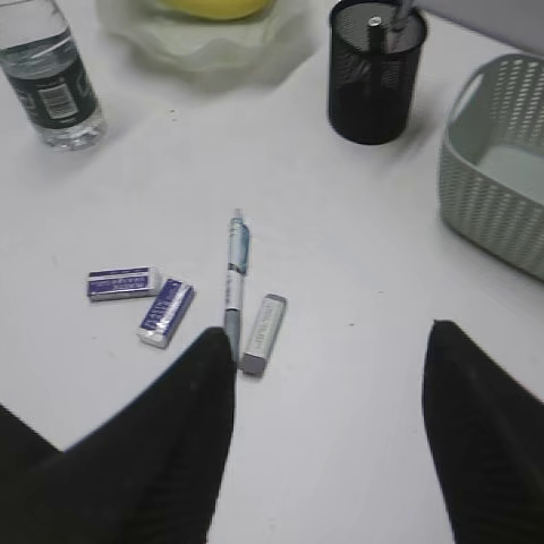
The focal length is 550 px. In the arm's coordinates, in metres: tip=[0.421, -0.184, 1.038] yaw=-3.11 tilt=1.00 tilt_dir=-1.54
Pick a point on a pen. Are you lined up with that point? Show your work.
Pen: at (238, 229)
Where the gripper would land if lowered vertically: (328, 521)
Offset right in the image ≈ -0.068 m
Offset up in the image ≈ 0.208 m
Image right, in the arm's axes = (cos(yaw), sin(yaw)) = (cos(-3.11), sin(-3.11)) = (-1.000, -0.032)
Image up, in the arm's axes = (-sin(yaw), cos(yaw)) = (0.032, -1.000)
Move = offset right × image right + offset up × image up = -0.068 × (-1.000, -0.032) + 0.208 × (0.032, -1.000) = (0.075, -0.206) m
Goal = tip + move = (0.421, -0.184) + (0.075, -0.206) = (0.496, -0.390) m
Length of the move = √(0.075² + (-0.206)²) = 0.219 m
Lined up (within 0.02 m)? 0.219 ≥ 0.02, so no
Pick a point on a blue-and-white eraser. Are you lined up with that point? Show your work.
Blue-and-white eraser: at (170, 305)
Where the gripper would land if lowered vertically: (328, 521)
Offset right in the image ≈ -0.108 m
Offset up in the image ≈ 0.135 m
Image right, in the arm's axes = (cos(yaw), sin(yaw)) = (cos(-3.11), sin(-3.11)) = (-1.000, -0.032)
Image up, in the arm's axes = (-sin(yaw), cos(yaw)) = (0.032, -1.000)
Move = offset right × image right + offset up × image up = -0.108 × (-1.000, -0.032) + 0.135 × (0.032, -1.000) = (0.112, -0.132) m
Goal = tip + move = (0.421, -0.184) + (0.112, -0.132) = (0.533, -0.316) m
Length of the move = √(0.112² + (-0.132)²) = 0.173 m
Lined up (within 0.02 m)? 0.173 ≥ 0.02, so no
